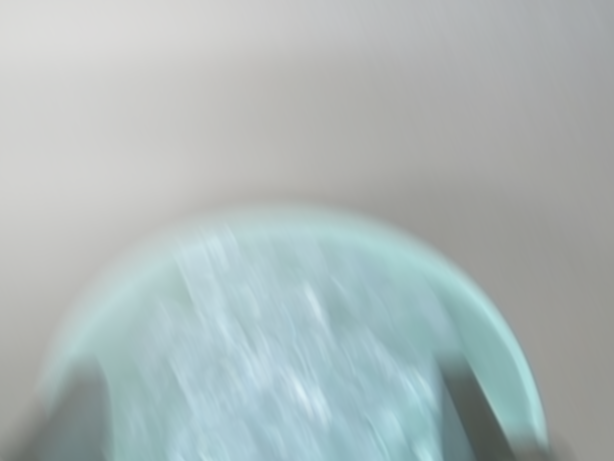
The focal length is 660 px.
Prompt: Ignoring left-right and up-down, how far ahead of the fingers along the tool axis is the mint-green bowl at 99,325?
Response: 1.4 centimetres

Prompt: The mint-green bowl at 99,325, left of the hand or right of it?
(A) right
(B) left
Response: B

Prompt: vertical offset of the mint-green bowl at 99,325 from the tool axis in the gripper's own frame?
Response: Up by 1.0 centimetres

